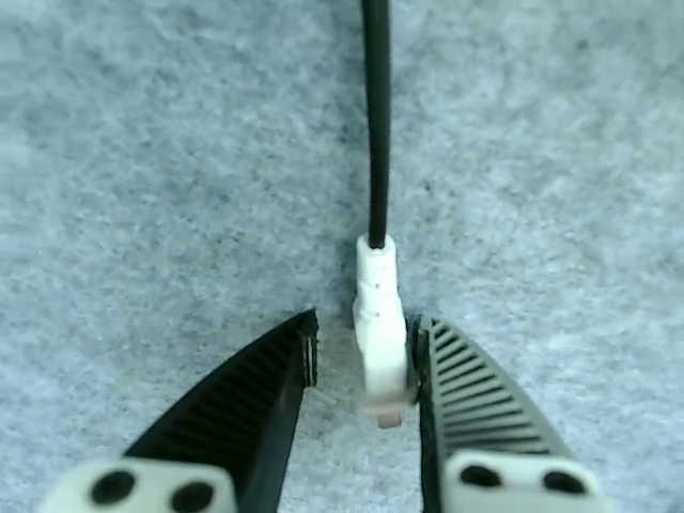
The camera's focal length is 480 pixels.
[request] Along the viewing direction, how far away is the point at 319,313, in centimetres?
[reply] 12.7 cm.
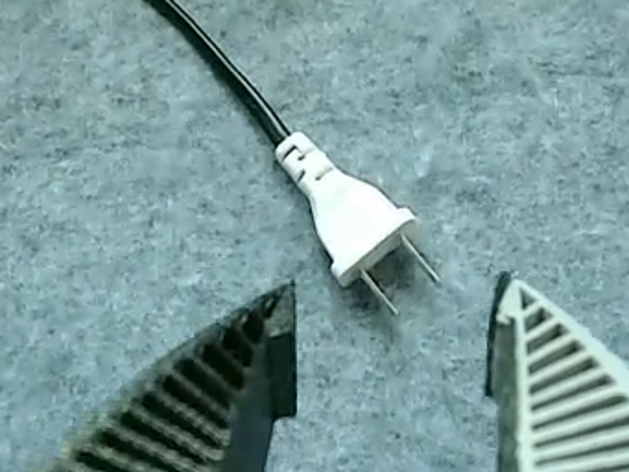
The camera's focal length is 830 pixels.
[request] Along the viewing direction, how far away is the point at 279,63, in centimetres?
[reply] 23.2 cm.
